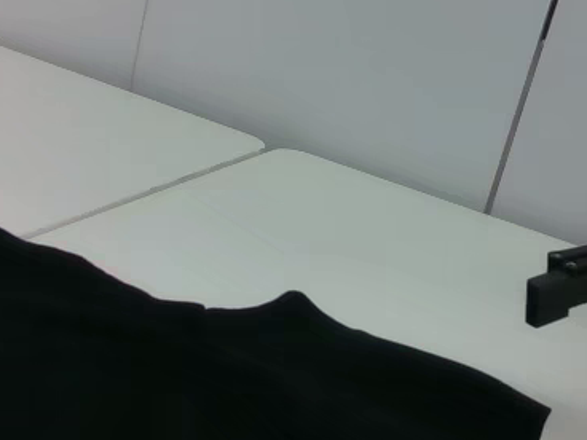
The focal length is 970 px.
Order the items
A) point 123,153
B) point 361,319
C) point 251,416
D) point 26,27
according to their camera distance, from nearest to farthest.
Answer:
point 251,416 < point 361,319 < point 123,153 < point 26,27

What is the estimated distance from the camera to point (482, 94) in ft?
2.911

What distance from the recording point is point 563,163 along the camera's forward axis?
877 mm

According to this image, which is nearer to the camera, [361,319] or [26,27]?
[361,319]

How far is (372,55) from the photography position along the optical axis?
91.2 cm

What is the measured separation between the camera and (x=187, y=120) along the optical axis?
94.3 cm

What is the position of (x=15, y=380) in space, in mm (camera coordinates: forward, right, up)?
(438, -124, -72)

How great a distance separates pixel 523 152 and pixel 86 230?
434 mm

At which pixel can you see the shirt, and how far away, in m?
[15,420], 0.410 m

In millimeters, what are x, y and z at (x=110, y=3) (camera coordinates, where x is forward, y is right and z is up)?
(994, -189, 224)

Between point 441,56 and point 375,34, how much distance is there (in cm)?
6.5

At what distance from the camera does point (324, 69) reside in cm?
93.1

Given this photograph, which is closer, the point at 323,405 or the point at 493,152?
the point at 323,405

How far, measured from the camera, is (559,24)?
2.786 feet

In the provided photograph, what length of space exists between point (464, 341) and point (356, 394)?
0.127 meters

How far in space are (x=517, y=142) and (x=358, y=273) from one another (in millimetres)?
288

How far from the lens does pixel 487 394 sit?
0.534 m

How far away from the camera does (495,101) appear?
2.904ft
